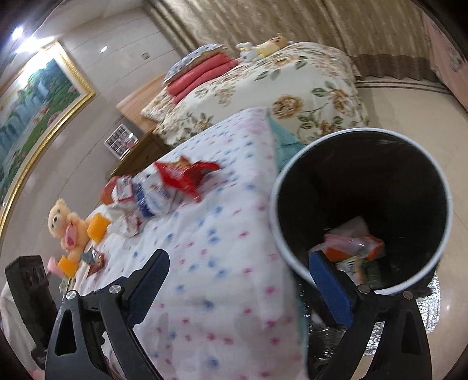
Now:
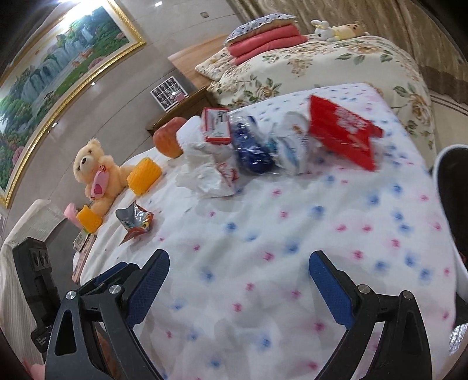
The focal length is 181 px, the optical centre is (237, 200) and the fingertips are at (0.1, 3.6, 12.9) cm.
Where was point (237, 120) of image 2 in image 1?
[137, 181]
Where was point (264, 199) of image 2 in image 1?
[150, 233]
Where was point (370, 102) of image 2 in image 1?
[235, 132]
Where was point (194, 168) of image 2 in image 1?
[116, 220]
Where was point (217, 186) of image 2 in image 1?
[126, 231]
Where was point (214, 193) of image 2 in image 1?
[128, 235]
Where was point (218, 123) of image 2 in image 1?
[124, 187]
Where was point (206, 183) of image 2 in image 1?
[121, 229]
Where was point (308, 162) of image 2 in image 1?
[172, 204]
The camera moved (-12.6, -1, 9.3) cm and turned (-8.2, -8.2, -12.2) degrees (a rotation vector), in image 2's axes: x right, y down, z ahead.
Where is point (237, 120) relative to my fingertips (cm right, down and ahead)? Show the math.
Same point in image 1: (137, 181)
Lens distortion: too large to triangulate
Depth by eye ≈ 21.8 cm
Right of the camera ≈ 0.0 cm
Down from the camera ≈ -10.4 cm
From the fingertips = (right, down, depth) - fingertips = (0.0, -10.4, 21.8) - (0.1, 3.6, 12.9) = (-0.1, -14.0, 8.9) cm
Between the fingers? no
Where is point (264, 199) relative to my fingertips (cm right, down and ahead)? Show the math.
Same point in image 1: (150, 233)
Lens distortion: too large to triangulate
Depth by eye ≈ 17.6 cm
Right of the camera = (x - centre x) * depth / focal length = (264 - 237) * 17.6 / 181 = 2.6 cm
Down from the camera = (y - centre y) * depth / focal length = (199 - 200) * 17.6 / 181 = -0.1 cm
From the fingertips = (right, down, depth) - fingertips = (2.6, -0.1, 17.6) - (0.1, 3.6, 12.9) = (2.5, -3.7, 4.7) cm
Between the fingers? no
